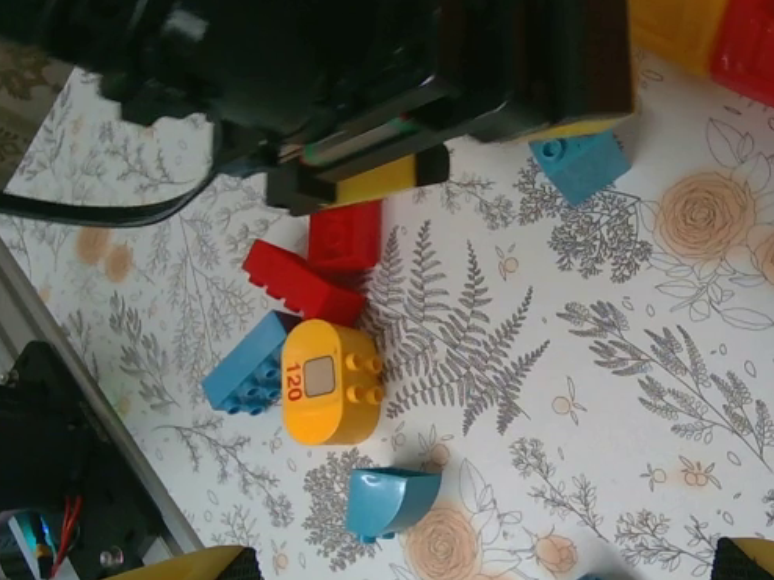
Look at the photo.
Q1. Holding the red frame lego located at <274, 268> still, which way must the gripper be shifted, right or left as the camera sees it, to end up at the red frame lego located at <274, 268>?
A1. Left.

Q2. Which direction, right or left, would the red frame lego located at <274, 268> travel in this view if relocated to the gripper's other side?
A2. Right.

